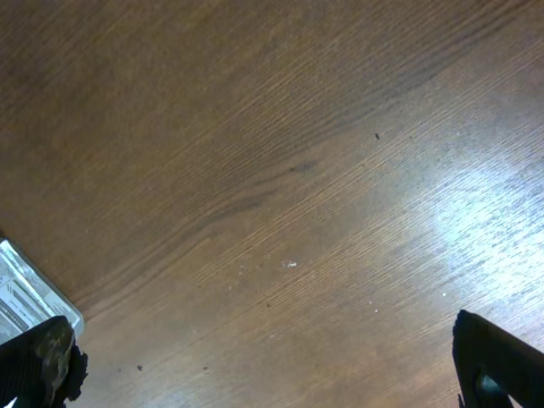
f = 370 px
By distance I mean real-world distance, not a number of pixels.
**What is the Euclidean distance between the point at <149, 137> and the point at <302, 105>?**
12.0 cm

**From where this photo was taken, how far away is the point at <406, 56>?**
26.9 cm

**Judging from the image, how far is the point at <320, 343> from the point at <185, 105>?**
23.6 cm

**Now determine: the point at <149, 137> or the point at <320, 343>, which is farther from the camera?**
the point at <320, 343>

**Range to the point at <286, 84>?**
27.2 cm

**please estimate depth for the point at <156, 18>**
25.7 cm

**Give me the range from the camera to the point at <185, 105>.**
27.4 cm

